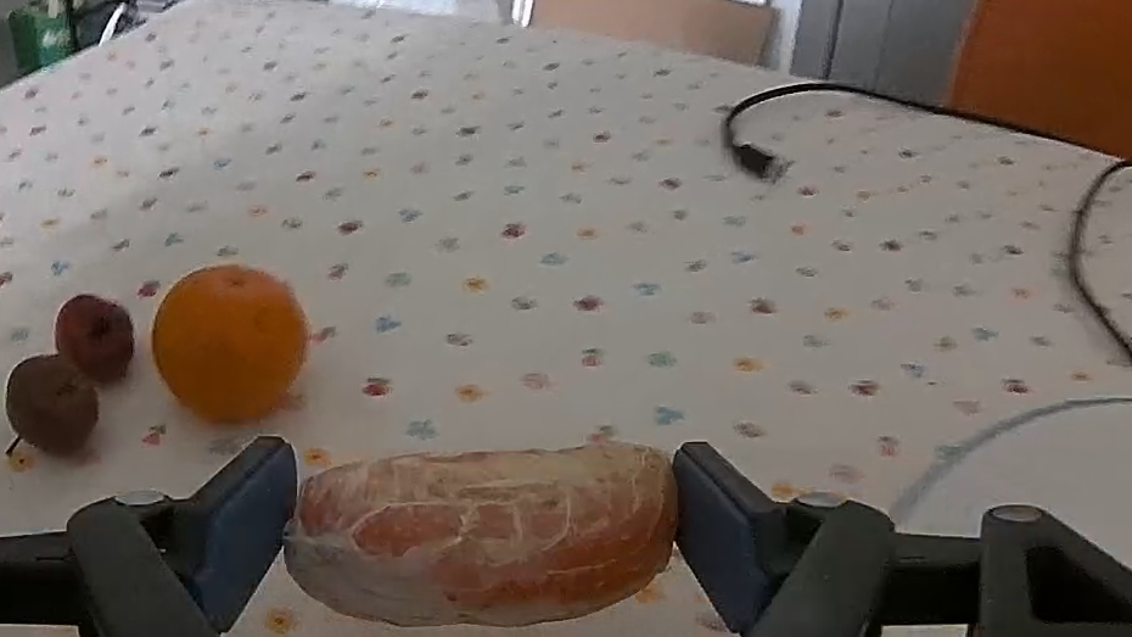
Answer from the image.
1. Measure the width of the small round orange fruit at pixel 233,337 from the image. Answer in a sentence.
For the small round orange fruit at pixel 233,337, the width is 41 mm.
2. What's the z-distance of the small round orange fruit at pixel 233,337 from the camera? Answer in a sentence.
The small round orange fruit at pixel 233,337 appears at a camera distance of 221 mm.
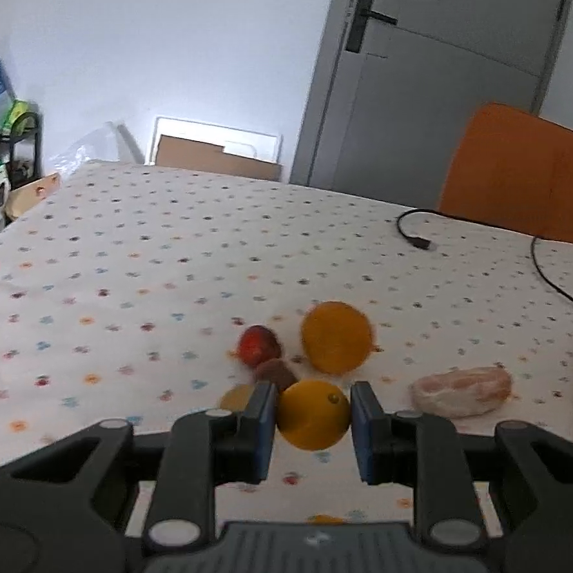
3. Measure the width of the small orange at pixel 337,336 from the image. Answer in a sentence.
For the small orange at pixel 337,336, the width is 40 mm.
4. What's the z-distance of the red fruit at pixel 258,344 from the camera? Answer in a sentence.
The red fruit at pixel 258,344 appears at a camera distance of 249 mm.
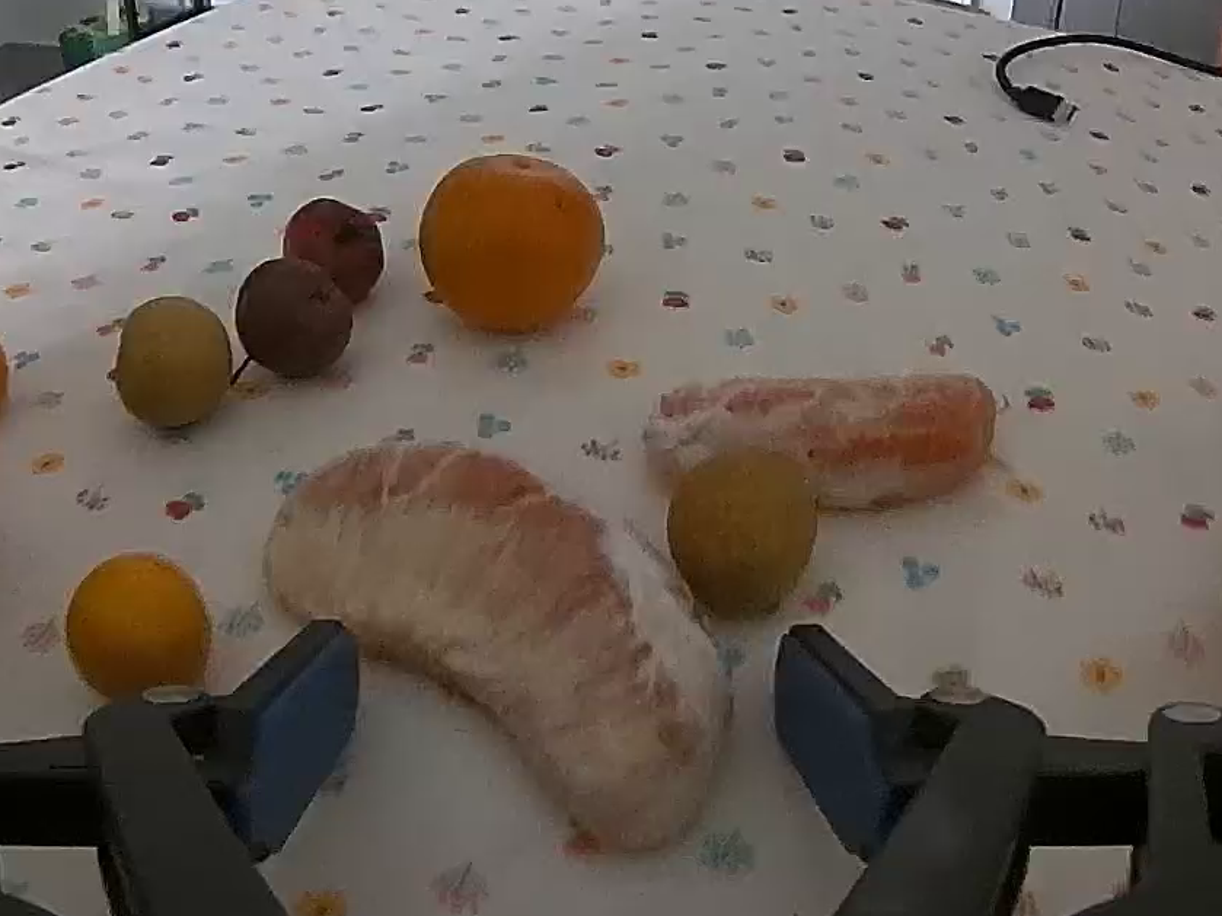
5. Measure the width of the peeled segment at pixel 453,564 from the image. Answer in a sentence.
For the peeled segment at pixel 453,564, the width is 34 mm.
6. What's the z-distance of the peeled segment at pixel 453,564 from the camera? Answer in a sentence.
The peeled segment at pixel 453,564 appears at a camera distance of 167 mm.
